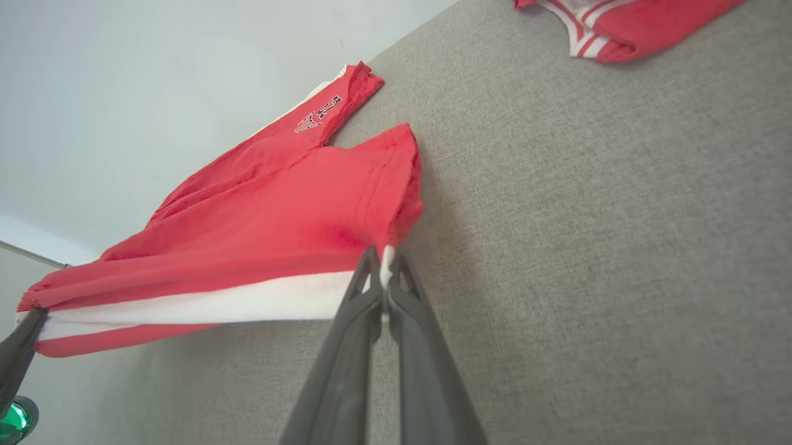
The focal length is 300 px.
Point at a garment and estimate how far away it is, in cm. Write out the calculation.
Location: (254, 238)
Endpoints: (115, 347), (414, 139)
Apparent span = √((414 − 115)² + (347 − 139)²) = 364 px
Actual span ≈ 25.5 cm
Depth = focal length × actual span / apparent span = 300 × 25.5 / 364 = 21.0 cm
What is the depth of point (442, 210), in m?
0.177
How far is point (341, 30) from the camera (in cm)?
49.2
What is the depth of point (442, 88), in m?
0.234
